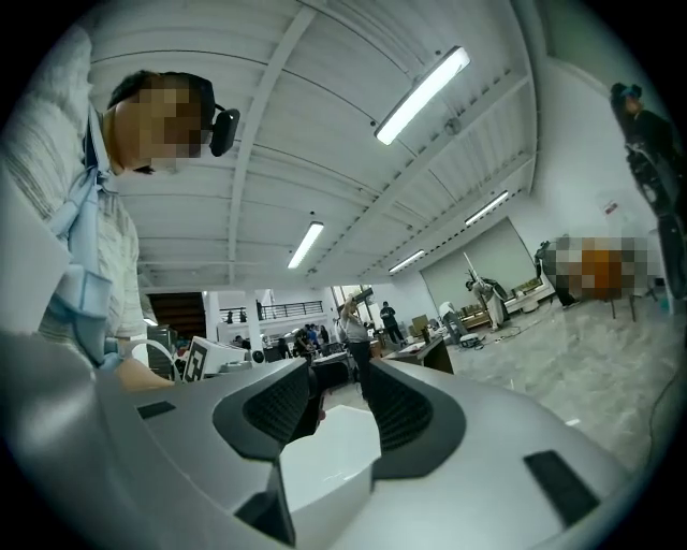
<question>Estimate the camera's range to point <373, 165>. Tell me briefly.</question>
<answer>I'd say 1.79 m.</answer>
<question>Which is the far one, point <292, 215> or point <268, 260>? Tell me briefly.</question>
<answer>I'd go with point <268, 260>.</answer>
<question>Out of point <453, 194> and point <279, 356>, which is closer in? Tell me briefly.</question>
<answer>Point <453, 194> is closer.</answer>
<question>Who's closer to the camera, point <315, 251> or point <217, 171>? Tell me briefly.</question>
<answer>Point <217, 171> is in front.</answer>
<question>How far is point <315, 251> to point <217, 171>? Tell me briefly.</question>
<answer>I get 2.28 m.</answer>
